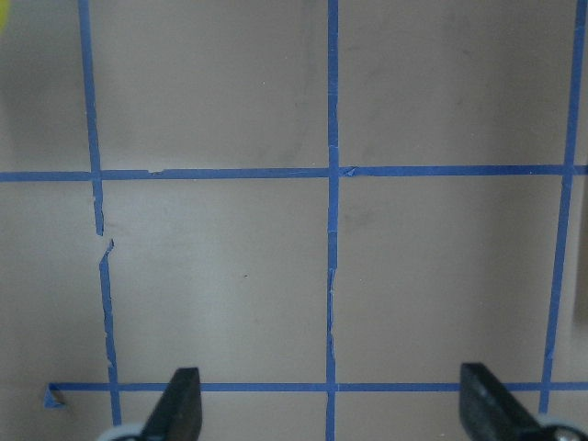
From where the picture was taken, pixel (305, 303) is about 456 millimetres away.
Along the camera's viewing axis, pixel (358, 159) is 429 millimetres out.
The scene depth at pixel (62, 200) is 441 millimetres.
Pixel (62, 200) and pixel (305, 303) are 275 millimetres apart.
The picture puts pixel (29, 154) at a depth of 434 millimetres.
